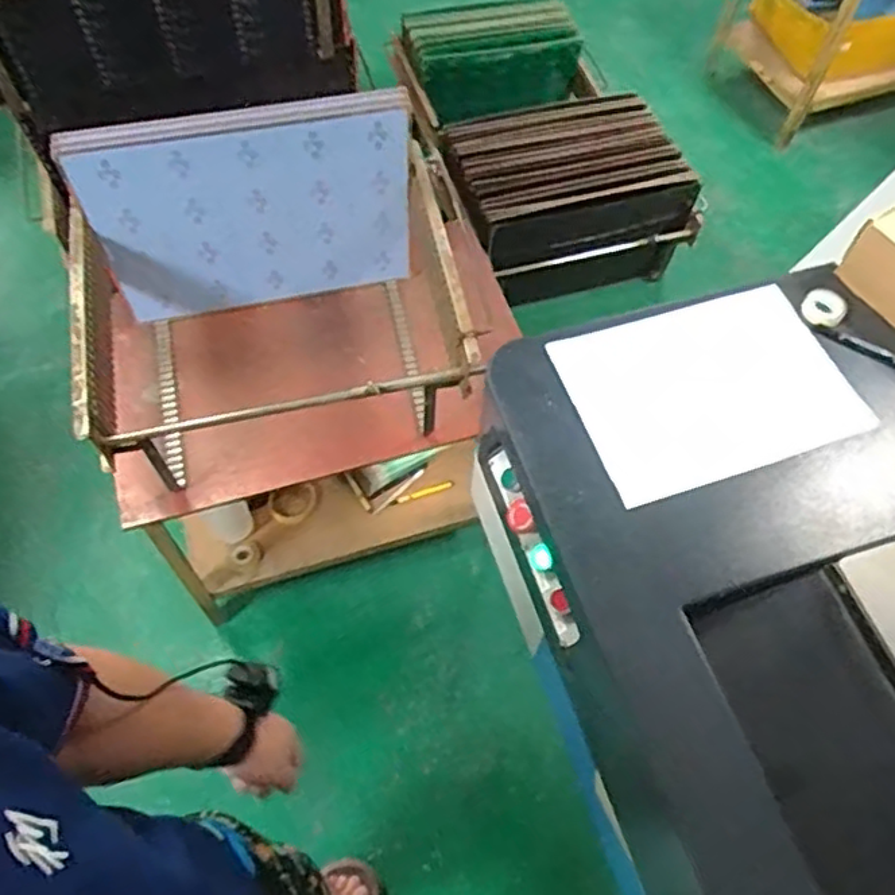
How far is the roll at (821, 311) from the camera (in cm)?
87.8
